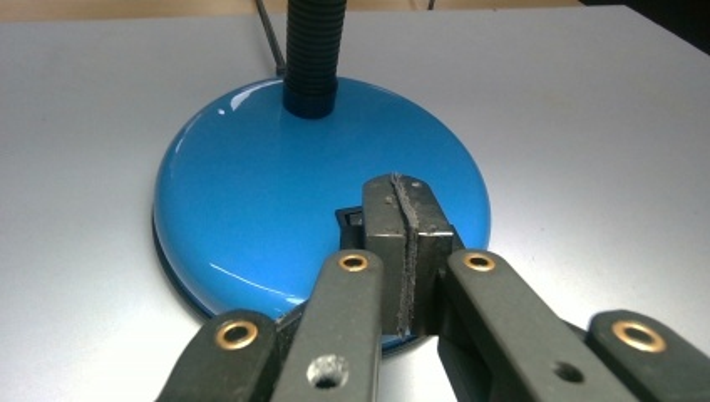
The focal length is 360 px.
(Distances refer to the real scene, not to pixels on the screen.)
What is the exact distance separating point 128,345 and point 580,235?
0.658ft

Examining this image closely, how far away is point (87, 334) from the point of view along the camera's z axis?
11.8 centimetres

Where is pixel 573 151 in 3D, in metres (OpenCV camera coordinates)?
(0.138, -0.031, 0.228)

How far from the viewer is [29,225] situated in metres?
0.138

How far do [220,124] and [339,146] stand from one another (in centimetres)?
5.1

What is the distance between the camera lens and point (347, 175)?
14.4 cm

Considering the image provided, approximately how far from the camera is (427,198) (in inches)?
3.75

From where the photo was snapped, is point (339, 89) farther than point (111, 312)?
Yes

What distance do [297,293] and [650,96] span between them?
0.340 metres

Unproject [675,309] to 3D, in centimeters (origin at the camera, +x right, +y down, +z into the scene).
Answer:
(14.5, 4.9, 16.3)

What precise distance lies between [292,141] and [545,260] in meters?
0.127

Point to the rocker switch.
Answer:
[352,220]

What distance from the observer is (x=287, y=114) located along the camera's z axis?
0.531ft

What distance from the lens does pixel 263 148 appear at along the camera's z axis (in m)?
0.147

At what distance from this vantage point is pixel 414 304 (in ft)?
0.267

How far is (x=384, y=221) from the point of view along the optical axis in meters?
0.085

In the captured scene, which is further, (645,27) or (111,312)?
(645,27)
